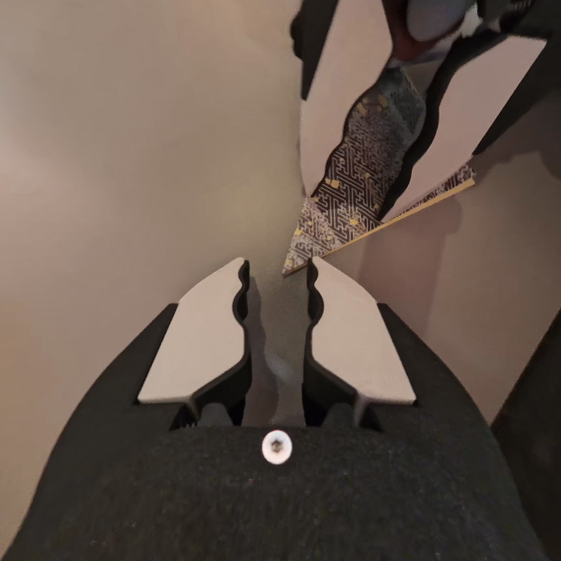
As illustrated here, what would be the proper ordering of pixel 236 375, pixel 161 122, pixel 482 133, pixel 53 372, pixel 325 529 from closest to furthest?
pixel 325 529, pixel 236 375, pixel 482 133, pixel 53 372, pixel 161 122

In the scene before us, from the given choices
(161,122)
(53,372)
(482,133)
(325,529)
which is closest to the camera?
(325,529)

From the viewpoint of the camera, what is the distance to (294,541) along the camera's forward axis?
0.126ft

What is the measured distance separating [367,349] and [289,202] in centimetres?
12.0

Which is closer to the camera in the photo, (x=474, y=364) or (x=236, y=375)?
(x=236, y=375)

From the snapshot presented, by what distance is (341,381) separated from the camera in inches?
2.58

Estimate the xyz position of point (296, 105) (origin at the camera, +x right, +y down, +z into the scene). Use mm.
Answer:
(11, -127, 175)

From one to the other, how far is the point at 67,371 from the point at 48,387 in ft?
0.044

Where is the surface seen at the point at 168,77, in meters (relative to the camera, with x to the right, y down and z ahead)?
(-0.082, -0.148, 0.175)

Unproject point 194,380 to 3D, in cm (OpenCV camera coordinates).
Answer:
(-2.3, 2.7, 6.6)

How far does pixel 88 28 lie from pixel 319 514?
0.995 feet

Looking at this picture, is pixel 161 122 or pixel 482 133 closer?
pixel 482 133

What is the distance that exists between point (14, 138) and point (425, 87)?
0.968ft

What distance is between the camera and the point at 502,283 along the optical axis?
16.3cm

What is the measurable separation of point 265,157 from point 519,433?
0.783 feet

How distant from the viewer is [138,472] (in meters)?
0.046

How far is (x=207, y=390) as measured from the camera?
64mm

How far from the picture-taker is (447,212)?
168mm

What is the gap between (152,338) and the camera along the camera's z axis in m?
0.078

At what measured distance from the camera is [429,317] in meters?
0.159

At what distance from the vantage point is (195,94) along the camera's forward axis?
0.572 ft

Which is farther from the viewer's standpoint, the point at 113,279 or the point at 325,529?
the point at 113,279

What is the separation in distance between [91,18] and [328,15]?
0.664 ft
